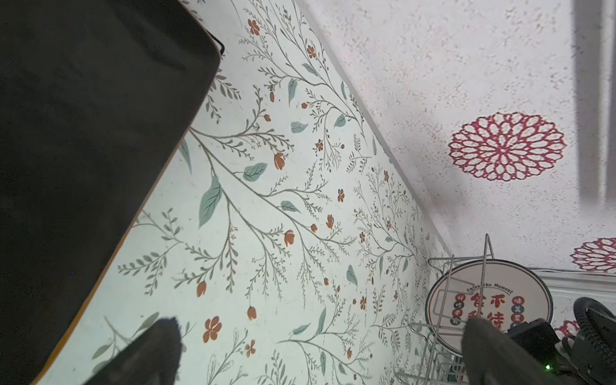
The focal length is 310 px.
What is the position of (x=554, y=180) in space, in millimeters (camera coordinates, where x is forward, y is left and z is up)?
(521, -438, 21)

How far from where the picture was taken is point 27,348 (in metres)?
0.142

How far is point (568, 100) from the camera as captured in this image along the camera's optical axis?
0.394m

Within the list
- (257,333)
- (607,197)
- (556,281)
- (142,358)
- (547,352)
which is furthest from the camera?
(556,281)

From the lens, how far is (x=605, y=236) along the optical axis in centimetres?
59.7

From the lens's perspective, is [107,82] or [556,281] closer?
[107,82]

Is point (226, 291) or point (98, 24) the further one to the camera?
point (226, 291)

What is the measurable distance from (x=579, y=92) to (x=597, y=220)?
0.320 meters

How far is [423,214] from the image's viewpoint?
659 mm

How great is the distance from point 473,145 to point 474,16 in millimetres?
230

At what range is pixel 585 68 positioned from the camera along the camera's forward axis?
35.3 centimetres

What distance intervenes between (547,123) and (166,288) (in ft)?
1.735

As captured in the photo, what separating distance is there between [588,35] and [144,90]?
459mm

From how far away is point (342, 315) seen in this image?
15.25 inches

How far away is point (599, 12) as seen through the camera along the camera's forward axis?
30.2cm

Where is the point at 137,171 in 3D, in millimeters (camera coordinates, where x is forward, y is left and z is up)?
(175, 95, 12)

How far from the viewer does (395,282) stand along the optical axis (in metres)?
0.508

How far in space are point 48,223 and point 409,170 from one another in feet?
1.896

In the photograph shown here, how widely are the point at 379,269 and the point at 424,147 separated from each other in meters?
0.236

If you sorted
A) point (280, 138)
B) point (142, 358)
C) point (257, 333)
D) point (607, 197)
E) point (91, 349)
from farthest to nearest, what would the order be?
point (607, 197)
point (280, 138)
point (257, 333)
point (91, 349)
point (142, 358)

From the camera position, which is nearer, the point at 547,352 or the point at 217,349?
the point at 217,349

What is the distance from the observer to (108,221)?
16.4 cm

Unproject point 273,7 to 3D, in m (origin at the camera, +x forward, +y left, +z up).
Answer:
(0.318, 0.038, 0.190)
